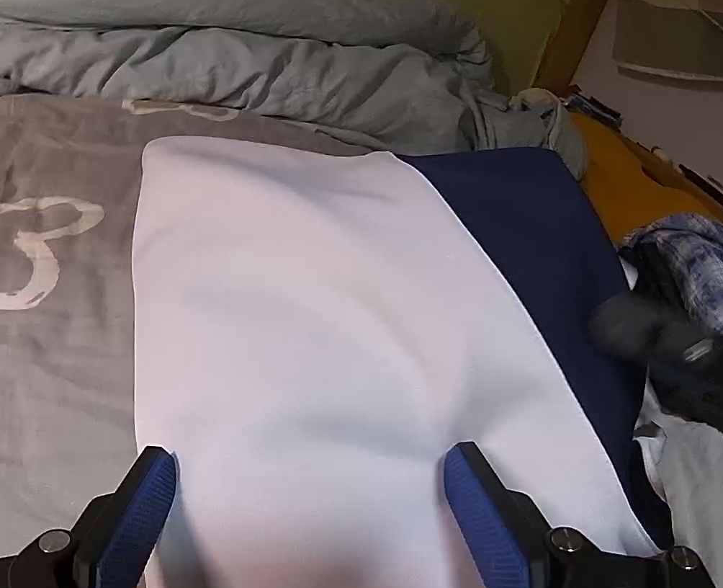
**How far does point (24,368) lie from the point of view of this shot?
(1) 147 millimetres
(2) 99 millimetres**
(1) 147 millimetres

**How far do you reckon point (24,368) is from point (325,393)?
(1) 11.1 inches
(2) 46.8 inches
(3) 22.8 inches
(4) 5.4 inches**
(4) 5.4 inches

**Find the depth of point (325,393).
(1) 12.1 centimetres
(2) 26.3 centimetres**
(1) 12.1 centimetres

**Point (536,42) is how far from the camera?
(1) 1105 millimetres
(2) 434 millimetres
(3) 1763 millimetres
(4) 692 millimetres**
(1) 1105 millimetres

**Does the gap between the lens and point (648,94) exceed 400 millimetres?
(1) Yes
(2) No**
(1) Yes

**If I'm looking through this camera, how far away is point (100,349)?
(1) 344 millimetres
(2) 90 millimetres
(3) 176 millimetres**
(3) 176 millimetres

